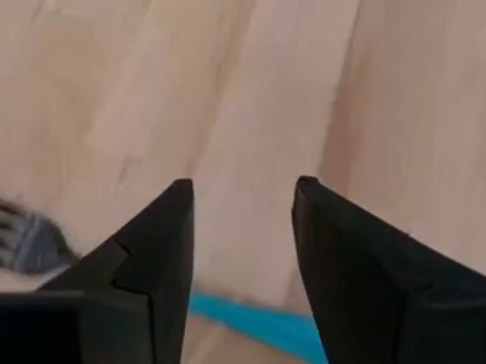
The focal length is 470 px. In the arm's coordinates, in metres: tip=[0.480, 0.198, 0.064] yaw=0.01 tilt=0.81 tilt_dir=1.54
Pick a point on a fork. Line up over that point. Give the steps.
Fork: pixel (9, 235)
Where the gripper would land: (224, 247)
Error right in the picture ≈ -0.077 m
Error up in the picture ≈ 0.003 m
Picture right, in the arm's axes = (cos(yaw), sin(yaw)) = (cos(0.01), sin(0.01)) = (1.000, 0.010)
Picture up, in the arm's axes = (-sin(yaw), cos(yaw)) = (-0.010, 1.000)
Move = error right × picture right + error up × picture up = -0.077 × (1.000, 0.010) + 0.003 × (-0.010, 1.000) = (-0.077, 0.002) m
Goal = tip + move = (0.480, 0.198) + (-0.077, 0.002) = (0.403, 0.200) m
Distance to move = √((-0.077)² + 0.002²) = 0.077 m
Already lined up (within 0.02 m)? 0.077 ≥ 0.02, so no
